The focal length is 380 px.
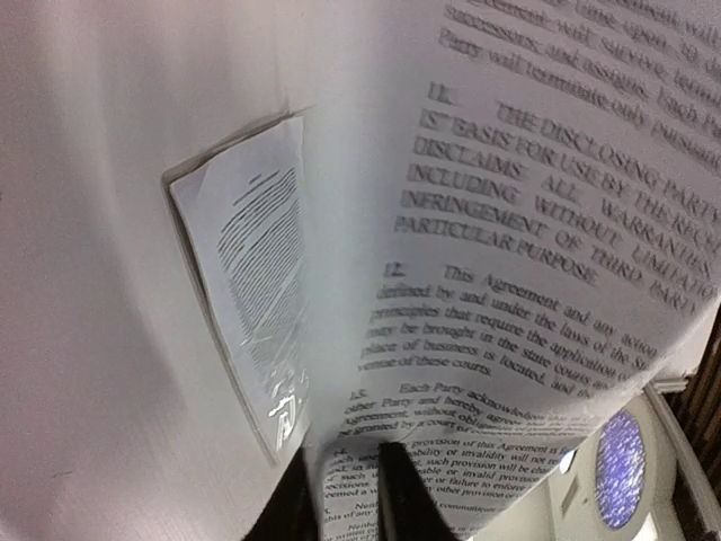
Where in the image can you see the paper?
(507, 293)

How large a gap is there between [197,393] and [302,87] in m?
0.35

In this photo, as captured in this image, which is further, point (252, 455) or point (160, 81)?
point (252, 455)

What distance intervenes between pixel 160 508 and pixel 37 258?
17.5 centimetres

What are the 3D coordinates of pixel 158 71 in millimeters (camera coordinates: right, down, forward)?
(-119, -120, 198)

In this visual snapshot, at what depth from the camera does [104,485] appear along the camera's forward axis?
15.6cm

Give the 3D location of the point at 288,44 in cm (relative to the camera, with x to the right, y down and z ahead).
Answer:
(-6.7, -24.4, 37.5)

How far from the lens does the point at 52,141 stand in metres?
0.14

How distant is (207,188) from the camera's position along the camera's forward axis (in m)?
0.26

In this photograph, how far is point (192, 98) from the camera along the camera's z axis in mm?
234

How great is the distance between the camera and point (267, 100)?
34.0 centimetres

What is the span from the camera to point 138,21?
0.567ft

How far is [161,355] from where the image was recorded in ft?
0.70

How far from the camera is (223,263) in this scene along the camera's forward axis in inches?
11.18

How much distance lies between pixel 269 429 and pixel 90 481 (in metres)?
0.22

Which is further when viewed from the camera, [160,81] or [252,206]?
[252,206]

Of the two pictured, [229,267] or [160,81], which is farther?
[229,267]

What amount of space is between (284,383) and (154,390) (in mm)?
196
